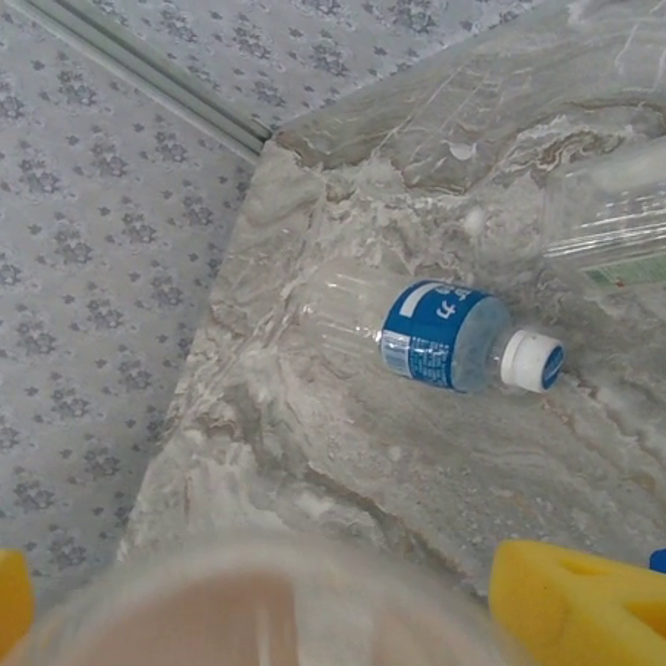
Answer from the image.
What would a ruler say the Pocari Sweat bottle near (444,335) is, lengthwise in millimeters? 167 millimeters
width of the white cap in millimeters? 30 millimeters
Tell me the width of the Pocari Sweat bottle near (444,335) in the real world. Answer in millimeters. 59 millimeters
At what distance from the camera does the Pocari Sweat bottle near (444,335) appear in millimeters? 315 millimeters
